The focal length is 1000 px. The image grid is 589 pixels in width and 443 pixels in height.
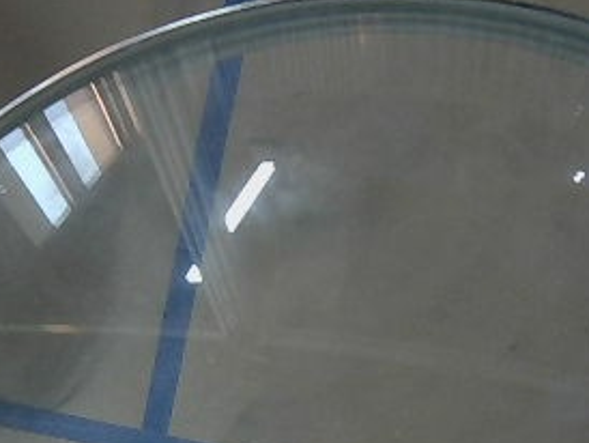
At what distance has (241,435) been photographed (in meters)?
0.372

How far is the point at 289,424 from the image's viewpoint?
367 mm

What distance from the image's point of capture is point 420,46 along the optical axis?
20.6cm

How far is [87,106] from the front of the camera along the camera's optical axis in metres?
0.207

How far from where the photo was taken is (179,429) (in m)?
0.369

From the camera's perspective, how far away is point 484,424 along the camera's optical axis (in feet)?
1.173

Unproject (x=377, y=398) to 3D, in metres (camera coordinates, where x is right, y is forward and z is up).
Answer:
(0.030, 0.355, -0.064)

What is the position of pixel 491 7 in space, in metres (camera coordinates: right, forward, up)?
(0.037, 0.195, 0.040)

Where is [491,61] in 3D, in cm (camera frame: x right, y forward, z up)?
(4.0, 20.6, 3.2)

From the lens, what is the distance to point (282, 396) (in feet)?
1.164

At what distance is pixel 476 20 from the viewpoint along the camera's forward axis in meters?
0.198

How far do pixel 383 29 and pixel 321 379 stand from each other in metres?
0.173

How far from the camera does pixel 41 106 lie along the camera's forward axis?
203 millimetres

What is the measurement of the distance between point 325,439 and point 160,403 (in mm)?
64
